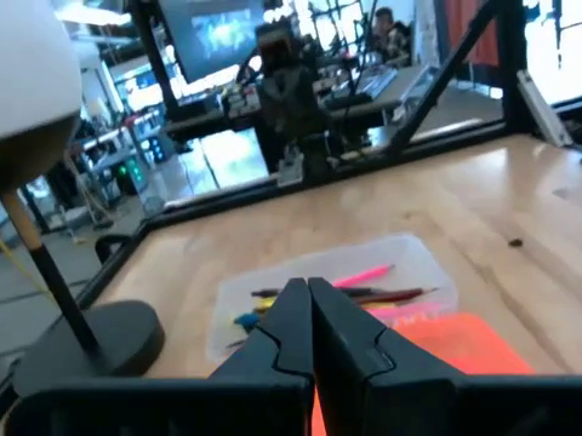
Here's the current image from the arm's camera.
- i need the depth for the point at column 517, row 115
Answer in cm.
- Roughly 67.5 cm.
- Tell me the distance from the viewpoint to the point at column 535, row 229. Answer in cm.
- 42.7 cm, roughly.
- The point at column 535, row 229 is how far from the point at column 370, row 136? Answer in cm.
- Best guess: 58.5 cm.
- The point at column 197, row 35 — depth? Answer in cm.
- I'd say 115.3 cm.
- Find the depth of the point at column 249, row 287. Answer in cm.
- About 42.6 cm.
- In terms of depth, which comes first from the camera: the point at column 109, row 99 or the point at column 565, row 332?
- The nearer one is the point at column 565, row 332.
- Can you tell how far the point at column 370, row 136 is from the camera? Answer in cm.
- The depth is 96.9 cm.
- Measure the point at column 565, row 332 to the point at column 517, row 115, straight line. Answer in cm.
- Just about 48.4 cm.
